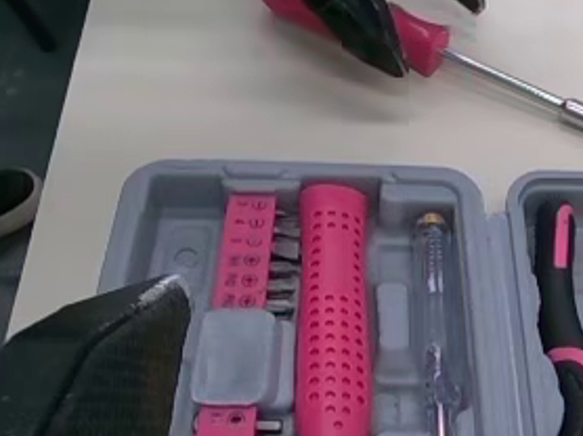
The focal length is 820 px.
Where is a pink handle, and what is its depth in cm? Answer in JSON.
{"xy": [332, 309], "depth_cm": 24.9}
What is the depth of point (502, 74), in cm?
33.1
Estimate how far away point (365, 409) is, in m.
0.233
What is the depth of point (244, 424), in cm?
22.7
